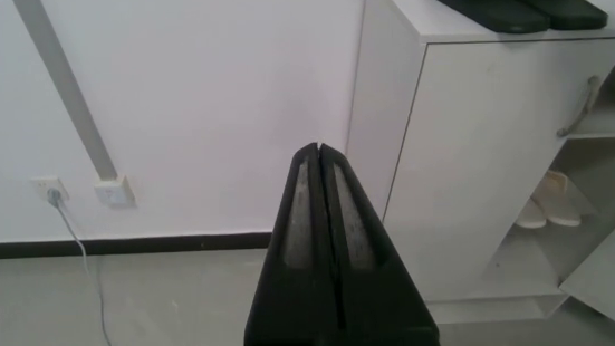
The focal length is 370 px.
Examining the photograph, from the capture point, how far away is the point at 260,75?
0.648 m

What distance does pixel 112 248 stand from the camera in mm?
897

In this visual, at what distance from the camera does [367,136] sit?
60.0 cm

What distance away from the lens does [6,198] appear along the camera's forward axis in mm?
768

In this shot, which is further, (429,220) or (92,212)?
(92,212)

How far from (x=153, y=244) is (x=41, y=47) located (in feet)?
1.694

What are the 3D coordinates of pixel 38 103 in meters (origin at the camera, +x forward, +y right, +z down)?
(0.631, -0.488, -0.127)

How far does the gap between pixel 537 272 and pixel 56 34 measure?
3.431 feet

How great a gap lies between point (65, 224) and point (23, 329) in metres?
0.249

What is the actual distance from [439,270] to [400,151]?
337mm

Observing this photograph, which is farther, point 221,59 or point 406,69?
point 221,59

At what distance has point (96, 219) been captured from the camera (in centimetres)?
83.7

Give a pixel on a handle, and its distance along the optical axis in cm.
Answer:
(584, 109), 44.4 cm

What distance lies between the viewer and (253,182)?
2.665ft

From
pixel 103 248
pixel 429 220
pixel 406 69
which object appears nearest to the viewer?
pixel 406 69

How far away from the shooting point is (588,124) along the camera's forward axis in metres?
0.587

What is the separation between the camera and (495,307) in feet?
2.939

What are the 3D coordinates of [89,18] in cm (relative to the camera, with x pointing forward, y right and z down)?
(55.3, -34.4, -24.4)
